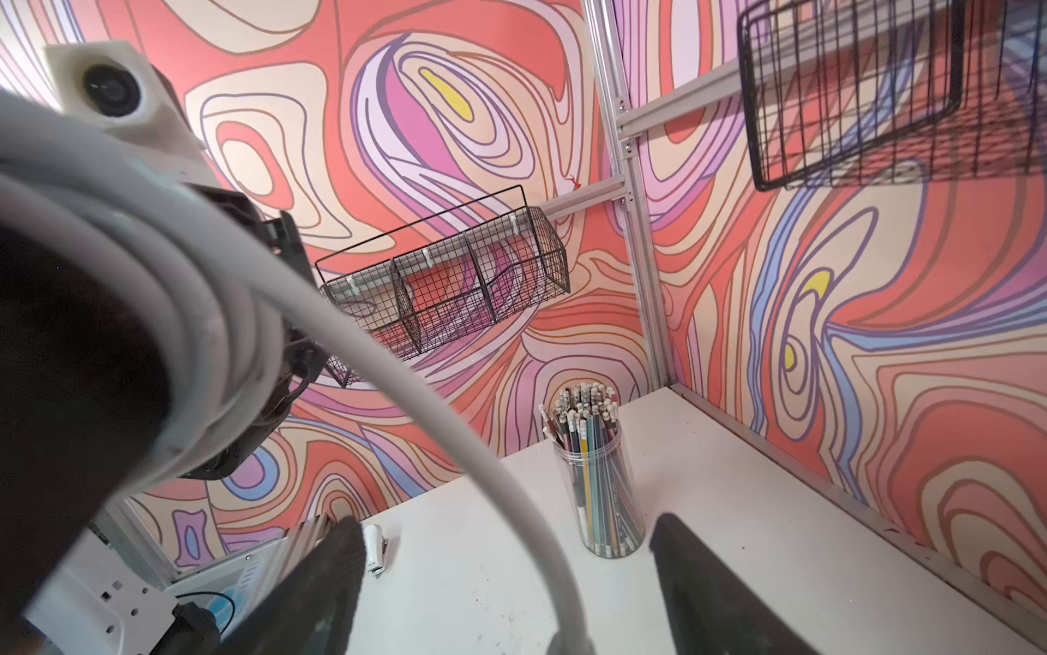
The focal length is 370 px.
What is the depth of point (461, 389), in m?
0.70
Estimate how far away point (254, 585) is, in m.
0.59
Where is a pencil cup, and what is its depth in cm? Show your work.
Position in the image: (597, 476)
Opposite edges: (571, 504), (632, 488)
Apparent size = √((632 - 571)² + (504 - 488)²) = 63 px
Actual size ≈ 7.6 cm
Distance from the camera = focal length × actual size / apparent size = 370 × 7.6 / 63 = 44.6 cm
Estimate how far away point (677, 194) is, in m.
0.57
